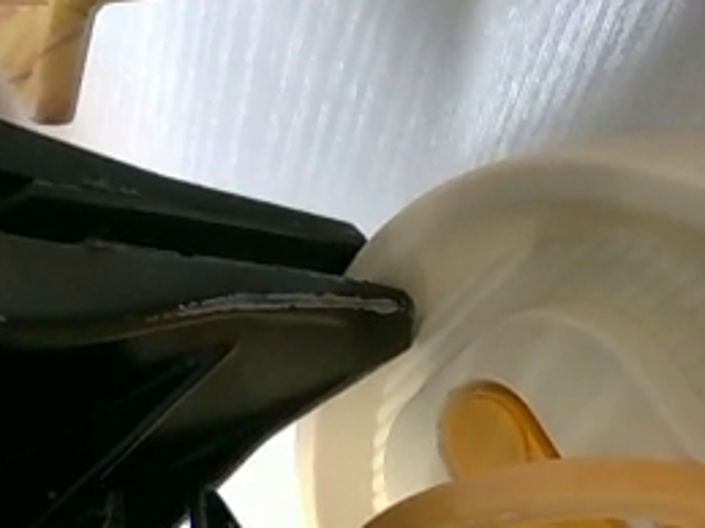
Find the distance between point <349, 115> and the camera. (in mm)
191

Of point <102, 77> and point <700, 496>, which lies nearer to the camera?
point <700, 496>

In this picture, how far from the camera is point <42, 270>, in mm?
114

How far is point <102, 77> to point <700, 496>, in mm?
172

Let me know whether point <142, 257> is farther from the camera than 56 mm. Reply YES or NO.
YES

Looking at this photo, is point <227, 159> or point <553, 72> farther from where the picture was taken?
point <227, 159>

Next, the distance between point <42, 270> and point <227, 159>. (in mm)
107

